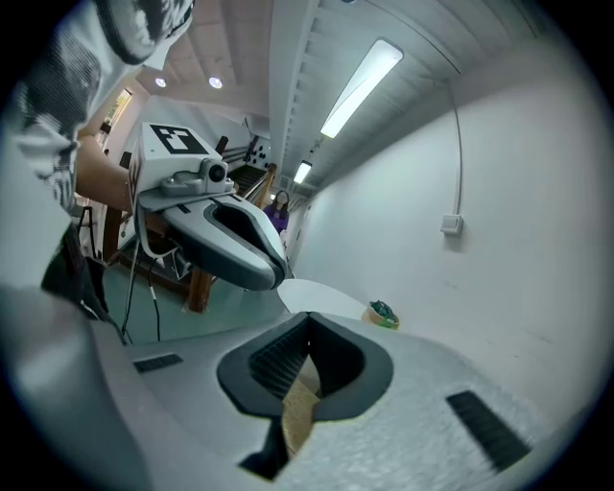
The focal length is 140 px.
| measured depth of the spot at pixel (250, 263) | 8.8 centimetres |
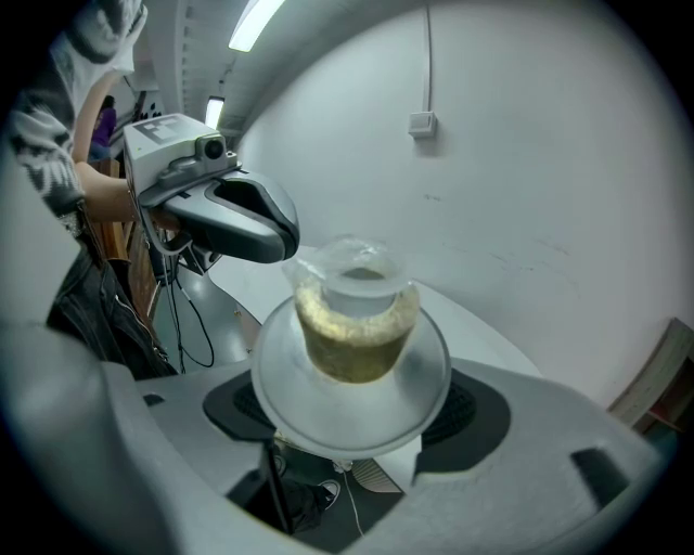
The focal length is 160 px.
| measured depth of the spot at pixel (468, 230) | 46.0 centimetres |
